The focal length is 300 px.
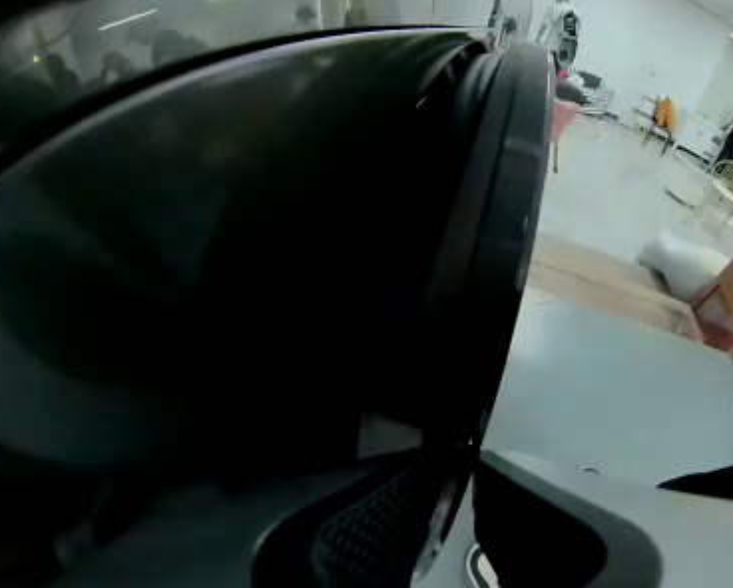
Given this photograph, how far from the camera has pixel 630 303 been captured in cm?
93.7

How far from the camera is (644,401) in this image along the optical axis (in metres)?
0.585

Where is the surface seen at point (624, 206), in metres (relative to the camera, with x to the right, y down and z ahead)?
(2.028, -0.771, 1.812)

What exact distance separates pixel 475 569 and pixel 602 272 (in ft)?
4.274

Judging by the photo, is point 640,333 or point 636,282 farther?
point 636,282

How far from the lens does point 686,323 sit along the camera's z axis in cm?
82.8

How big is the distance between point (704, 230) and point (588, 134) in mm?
2021

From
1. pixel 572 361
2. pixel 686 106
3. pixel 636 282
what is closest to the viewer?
pixel 572 361

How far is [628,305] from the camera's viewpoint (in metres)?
0.930

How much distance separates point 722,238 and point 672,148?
9.866ft

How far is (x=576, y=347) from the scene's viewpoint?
2.416 ft

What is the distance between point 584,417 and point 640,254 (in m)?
1.426

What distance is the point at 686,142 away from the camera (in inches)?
119.36

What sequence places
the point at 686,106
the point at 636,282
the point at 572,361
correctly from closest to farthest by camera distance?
the point at 572,361 → the point at 636,282 → the point at 686,106

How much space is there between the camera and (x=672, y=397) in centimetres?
57.0

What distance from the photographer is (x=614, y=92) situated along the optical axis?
340.0 centimetres

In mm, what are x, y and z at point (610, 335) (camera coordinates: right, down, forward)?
(768, 130, 745)

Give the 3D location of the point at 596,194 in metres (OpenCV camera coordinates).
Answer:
(1.794, -0.857, 1.901)

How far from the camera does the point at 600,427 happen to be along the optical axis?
56.9cm

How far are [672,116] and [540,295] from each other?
4.911 m

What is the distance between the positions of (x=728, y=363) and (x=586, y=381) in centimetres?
72.2

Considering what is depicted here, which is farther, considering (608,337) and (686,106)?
(686,106)
